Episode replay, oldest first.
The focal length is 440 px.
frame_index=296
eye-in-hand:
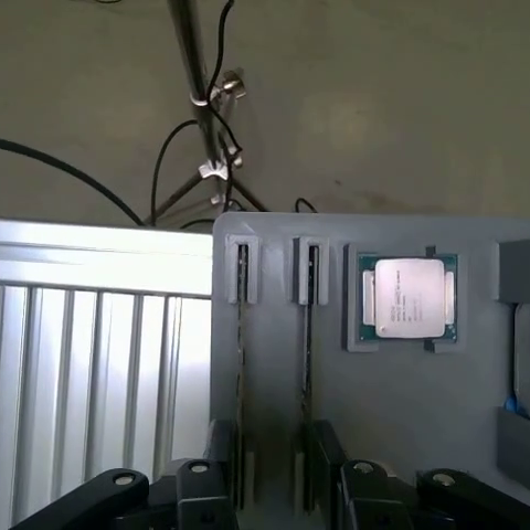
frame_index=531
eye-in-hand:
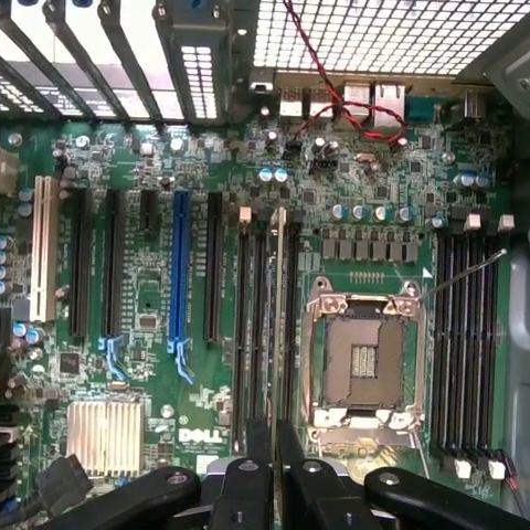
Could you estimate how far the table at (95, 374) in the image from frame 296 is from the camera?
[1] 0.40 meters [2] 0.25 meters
[2] 0.25 meters
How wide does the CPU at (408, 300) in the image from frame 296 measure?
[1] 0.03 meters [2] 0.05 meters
[2] 0.05 meters
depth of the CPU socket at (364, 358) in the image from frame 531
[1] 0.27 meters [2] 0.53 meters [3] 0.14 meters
[1] 0.27 meters
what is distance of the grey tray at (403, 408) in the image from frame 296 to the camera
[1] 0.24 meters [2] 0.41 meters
[1] 0.24 meters
